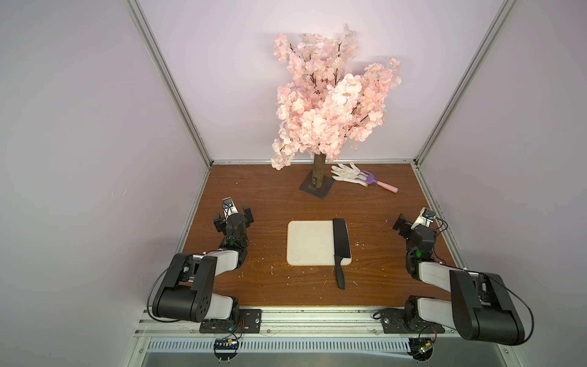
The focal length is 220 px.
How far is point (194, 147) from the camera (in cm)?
114.3
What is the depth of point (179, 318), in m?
0.43
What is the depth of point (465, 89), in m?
0.91
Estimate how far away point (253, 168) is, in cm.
124.8
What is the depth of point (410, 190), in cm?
111.3
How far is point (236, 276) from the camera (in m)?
0.86
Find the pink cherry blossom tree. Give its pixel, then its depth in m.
(323, 107), 0.617 m
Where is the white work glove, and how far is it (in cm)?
(340, 171), 118.7 cm
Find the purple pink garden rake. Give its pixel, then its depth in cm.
(371, 179), 113.6 cm
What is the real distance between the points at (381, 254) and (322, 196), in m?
0.37
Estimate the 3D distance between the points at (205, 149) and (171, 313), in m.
0.93
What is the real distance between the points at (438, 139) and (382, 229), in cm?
54.5
